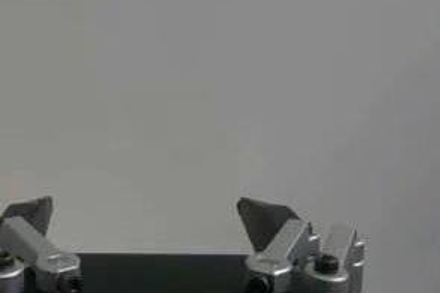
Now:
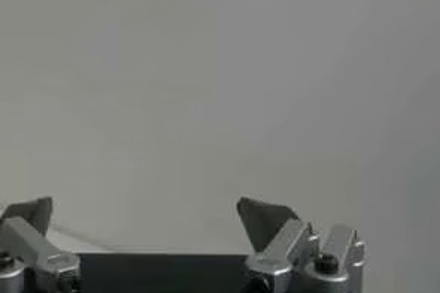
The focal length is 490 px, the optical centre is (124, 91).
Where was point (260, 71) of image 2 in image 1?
[258, 156]
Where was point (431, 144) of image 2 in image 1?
[423, 207]
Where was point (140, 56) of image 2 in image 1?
[149, 153]
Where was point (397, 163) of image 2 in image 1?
[395, 228]
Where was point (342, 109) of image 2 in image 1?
[337, 184]
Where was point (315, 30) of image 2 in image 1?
[303, 115]
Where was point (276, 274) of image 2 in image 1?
on the gripper
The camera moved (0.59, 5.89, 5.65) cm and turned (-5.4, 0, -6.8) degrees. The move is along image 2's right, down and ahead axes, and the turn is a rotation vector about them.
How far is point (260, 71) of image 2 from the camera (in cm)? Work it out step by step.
In image 1: (258, 156)
Lens distortion: small
Corrected for the turn = (258, 156) rotated by (5.4, 0, 6.8) degrees = (251, 125)
Parallax in y = 125 - 71 = 54 px
Pixels from centre = 125 - 91 = 34 px
Depth = (focal length × move down - pixels from centre × move ahead) / parallax = (490 × 5.89 - 34 × 5.65) / 54 = (2886.1 - 192.1) / 54 = 2694 / 54 = 49.9 cm
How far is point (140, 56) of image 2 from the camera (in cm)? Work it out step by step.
In image 1: (149, 153)
Lens distortion: small
Corrected for the turn = (149, 153) rotated by (5.4, 0, 6.8) degrees = (144, 109)
Parallax in y = 109 - 56 = 53 px
Pixels from centre = 109 - 91 = 18 px
Depth = (focal length × move down - pixels from centre × move ahead) / parallax = (490 × 5.89 - 18 × 5.65) / 53 = (2886.1 - 101.7) / 53 = 2784.4 / 53 = 52.5 cm
